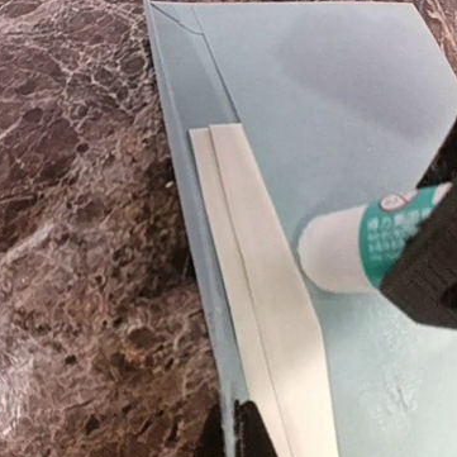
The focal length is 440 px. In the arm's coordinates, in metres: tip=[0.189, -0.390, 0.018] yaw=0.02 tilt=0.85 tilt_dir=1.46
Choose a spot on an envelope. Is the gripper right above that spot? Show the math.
Envelope: at (343, 91)
Spot straight below the gripper: (231, 416)
Gap right in the picture ≈ 0.039 m
Gap up in the picture ≈ 0.096 m
Picture right, in the arm's axes = (cos(yaw), sin(yaw)) = (cos(0.02), sin(0.02)) = (1.000, 0.020)
Picture up, in the arm's axes = (-sin(yaw), cos(yaw)) = (-0.020, 1.000)
Move = gap right · picture right + gap up · picture up = 0.039 · (1.000, 0.020) + 0.096 · (-0.020, 1.000) = (0.037, 0.097) m
Goal = tip + move = (0.189, -0.390) + (0.037, 0.097) = (0.226, -0.293) m
Length of the move = √(0.037² + 0.097²) = 0.104 m
Lined up (within 0.02 m)? 0.104 ≥ 0.02, so no
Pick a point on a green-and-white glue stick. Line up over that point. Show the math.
Green-and-white glue stick: at (350, 247)
Spot straight below the gripper: (231, 416)
Gap right in the picture ≈ 0.025 m
Gap up in the picture ≈ 0.038 m
Picture right, in the arm's axes = (cos(yaw), sin(yaw)) = (cos(0.02), sin(0.02)) = (1.000, 0.020)
Picture up, in the arm's axes = (-sin(yaw), cos(yaw)) = (-0.020, 1.000)
Move = gap right · picture right + gap up · picture up = 0.025 · (1.000, 0.020) + 0.038 · (-0.020, 1.000) = (0.024, 0.038) m
Goal = tip + move = (0.189, -0.390) + (0.024, 0.038) = (0.213, -0.352) m
Length of the move = √(0.024² + 0.038²) = 0.045 m
Lined up already (within 0.02 m)? 0.045 ≥ 0.02, so no
